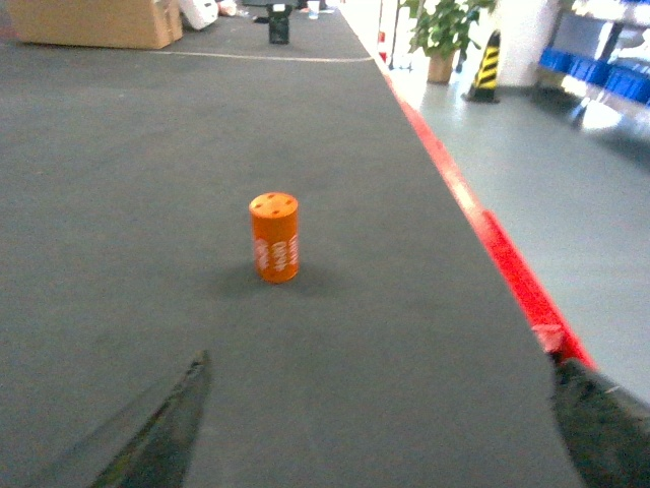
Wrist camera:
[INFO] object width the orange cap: 0.041 meters
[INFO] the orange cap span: 0.088 meters
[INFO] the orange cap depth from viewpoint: 0.372 meters
